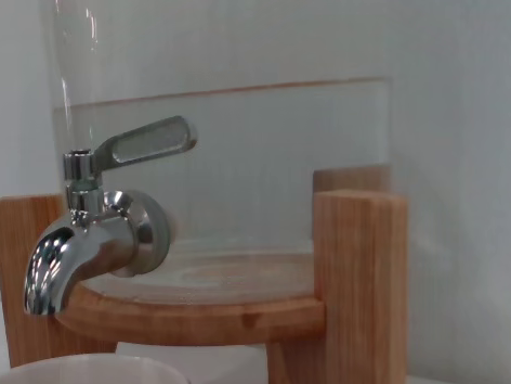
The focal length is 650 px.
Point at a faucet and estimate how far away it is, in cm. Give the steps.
Position in the image: (91, 235)
Edges: (66, 205), (170, 231)
Apparent size = √((170 - 66)² + (231 - 205)²) = 107 px
Real size ≈ 4.1 cm
Depth = focal length × real size / apparent size = 650 × 4.1 / 107 = 24.9 cm
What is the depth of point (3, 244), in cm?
30.6
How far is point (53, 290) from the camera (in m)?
0.215
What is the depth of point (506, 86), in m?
0.360
